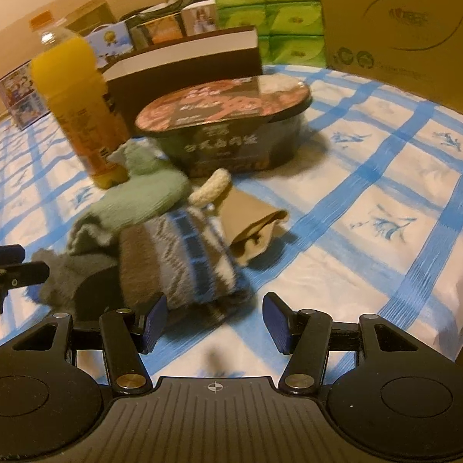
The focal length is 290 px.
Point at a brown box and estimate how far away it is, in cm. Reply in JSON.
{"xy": [374, 32], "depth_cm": 37.9}
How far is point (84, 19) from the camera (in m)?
1.14
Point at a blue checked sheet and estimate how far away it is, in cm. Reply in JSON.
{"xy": [397, 190], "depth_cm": 26.6}
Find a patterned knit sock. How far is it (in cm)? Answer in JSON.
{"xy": [173, 254], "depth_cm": 20.6}
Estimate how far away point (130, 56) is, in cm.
57.4
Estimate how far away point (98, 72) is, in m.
0.31
